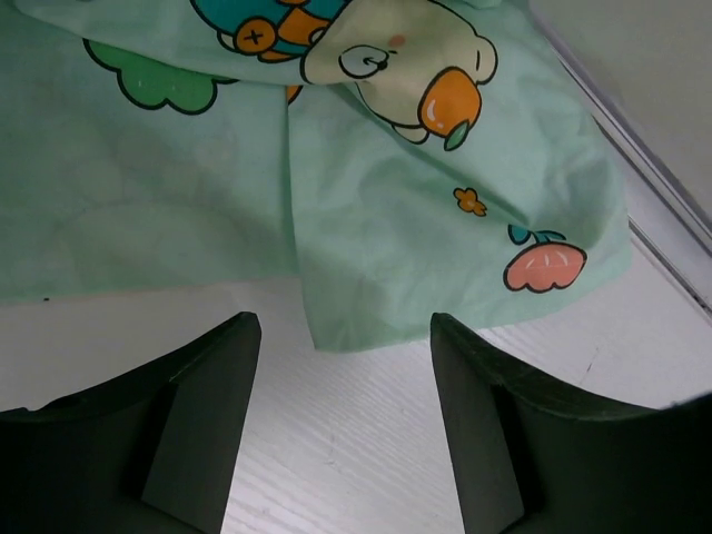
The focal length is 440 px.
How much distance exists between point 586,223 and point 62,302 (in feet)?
0.70

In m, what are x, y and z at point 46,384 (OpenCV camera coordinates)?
(-0.115, 0.041, 0.158)

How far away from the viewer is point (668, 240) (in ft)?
0.73

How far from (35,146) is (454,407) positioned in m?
0.16

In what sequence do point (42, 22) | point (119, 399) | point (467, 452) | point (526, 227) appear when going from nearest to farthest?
point (119, 399)
point (467, 452)
point (42, 22)
point (526, 227)

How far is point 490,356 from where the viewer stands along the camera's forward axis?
0.328 ft

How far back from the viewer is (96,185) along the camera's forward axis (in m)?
0.15

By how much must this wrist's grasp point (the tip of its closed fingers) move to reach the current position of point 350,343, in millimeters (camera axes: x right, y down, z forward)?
(2, 13, 32)

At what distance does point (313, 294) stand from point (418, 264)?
47 millimetres

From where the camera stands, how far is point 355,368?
18.7 cm

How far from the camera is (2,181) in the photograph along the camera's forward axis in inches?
5.68

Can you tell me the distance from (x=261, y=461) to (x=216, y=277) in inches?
3.14

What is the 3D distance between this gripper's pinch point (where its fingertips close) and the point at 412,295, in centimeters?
4.9

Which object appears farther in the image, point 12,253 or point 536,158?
point 536,158

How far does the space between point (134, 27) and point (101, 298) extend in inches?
3.77

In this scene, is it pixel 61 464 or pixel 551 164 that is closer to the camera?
pixel 61 464

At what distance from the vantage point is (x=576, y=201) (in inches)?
7.77

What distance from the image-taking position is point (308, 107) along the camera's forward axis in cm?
16.8

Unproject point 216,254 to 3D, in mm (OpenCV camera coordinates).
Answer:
(-55, -7, 167)

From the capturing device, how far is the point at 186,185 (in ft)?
0.53

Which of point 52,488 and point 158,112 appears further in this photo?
point 158,112

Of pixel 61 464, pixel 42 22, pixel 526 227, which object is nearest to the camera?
pixel 61 464

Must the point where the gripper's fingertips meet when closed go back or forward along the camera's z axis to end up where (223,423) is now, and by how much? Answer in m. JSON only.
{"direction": "back", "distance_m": 0.036}

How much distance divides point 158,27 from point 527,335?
0.651 ft

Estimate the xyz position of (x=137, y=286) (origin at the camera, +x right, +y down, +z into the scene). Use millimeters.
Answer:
(-83, 5, 161)

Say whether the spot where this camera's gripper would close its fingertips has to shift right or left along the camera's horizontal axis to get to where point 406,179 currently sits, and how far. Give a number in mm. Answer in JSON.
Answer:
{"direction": "right", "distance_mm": 26}

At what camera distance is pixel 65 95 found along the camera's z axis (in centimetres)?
14.6
